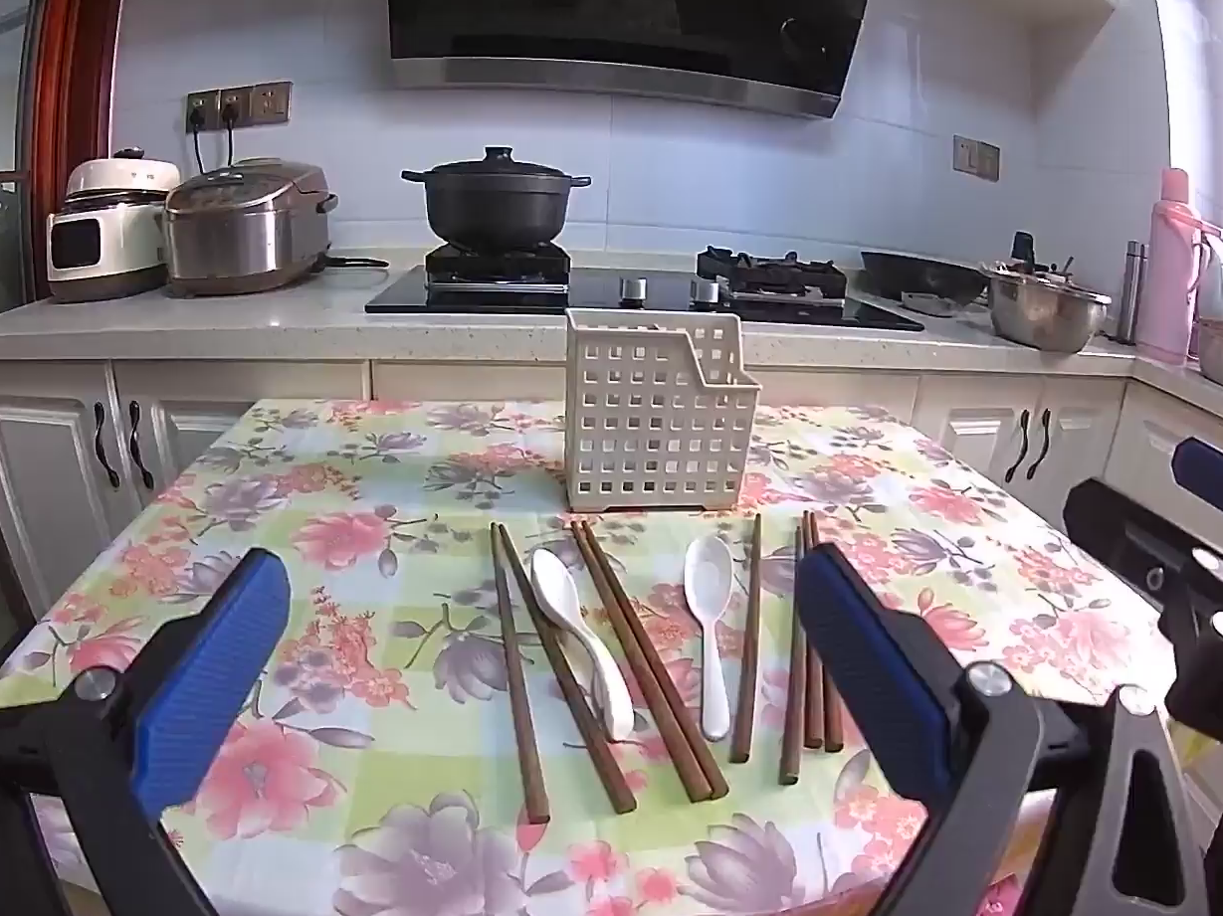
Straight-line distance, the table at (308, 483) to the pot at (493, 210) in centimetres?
51.2 cm
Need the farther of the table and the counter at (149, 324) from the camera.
the counter
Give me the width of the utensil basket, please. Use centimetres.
14.7 cm
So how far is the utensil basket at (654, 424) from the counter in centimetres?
65.9 cm
